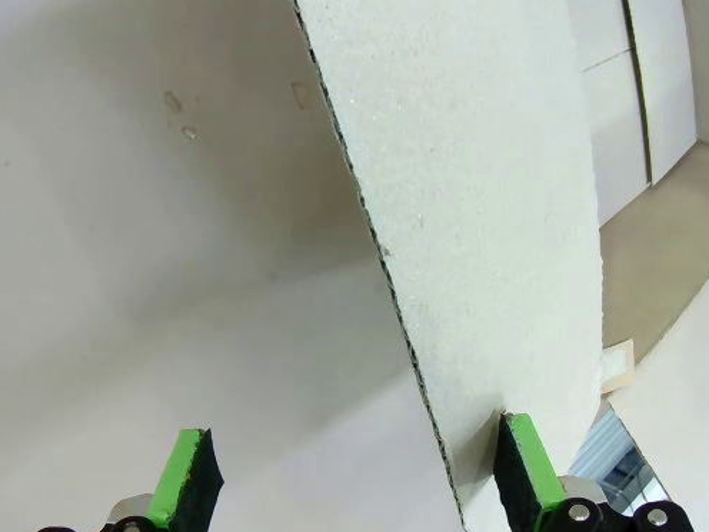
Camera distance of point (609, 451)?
around 89.3cm
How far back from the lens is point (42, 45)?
around 16.2cm
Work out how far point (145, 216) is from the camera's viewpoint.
around 20.5cm
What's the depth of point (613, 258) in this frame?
around 34.3cm
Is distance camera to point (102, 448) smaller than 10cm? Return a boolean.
false
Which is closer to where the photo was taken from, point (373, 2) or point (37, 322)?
point (373, 2)
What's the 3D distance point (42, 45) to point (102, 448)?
around 18.7cm
